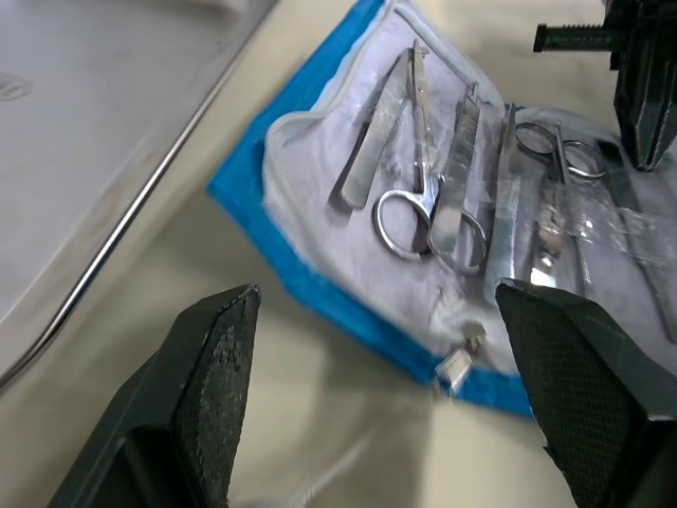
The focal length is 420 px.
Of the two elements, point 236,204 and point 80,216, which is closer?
point 236,204

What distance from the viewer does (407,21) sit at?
0.598 ft

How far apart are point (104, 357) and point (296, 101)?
3.71 inches

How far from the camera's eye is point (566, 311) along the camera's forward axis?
7.4 centimetres

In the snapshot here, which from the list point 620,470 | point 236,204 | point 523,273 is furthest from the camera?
point 523,273

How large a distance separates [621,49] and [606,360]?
0.672 feet

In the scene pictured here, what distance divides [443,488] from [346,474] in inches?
0.98

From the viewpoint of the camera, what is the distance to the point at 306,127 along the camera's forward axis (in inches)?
4.85

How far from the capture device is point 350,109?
0.140m

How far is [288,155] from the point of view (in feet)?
0.378

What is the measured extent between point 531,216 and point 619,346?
8.6 cm

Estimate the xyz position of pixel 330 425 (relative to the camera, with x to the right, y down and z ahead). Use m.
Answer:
(-0.003, 0.046, 0.110)

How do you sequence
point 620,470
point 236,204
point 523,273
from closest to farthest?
point 620,470 → point 236,204 → point 523,273

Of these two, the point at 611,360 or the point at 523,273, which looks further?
the point at 523,273

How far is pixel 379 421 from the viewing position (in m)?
0.112

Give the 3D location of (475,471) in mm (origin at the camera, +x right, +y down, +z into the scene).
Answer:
(35, 56, 107)

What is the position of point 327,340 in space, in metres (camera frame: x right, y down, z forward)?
(-0.004, 0.026, 0.123)

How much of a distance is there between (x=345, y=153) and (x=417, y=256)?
0.039 m

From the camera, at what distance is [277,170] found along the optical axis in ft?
0.350

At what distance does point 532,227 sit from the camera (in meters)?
0.141

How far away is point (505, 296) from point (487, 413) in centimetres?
3.8

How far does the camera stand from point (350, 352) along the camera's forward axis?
0.121 m
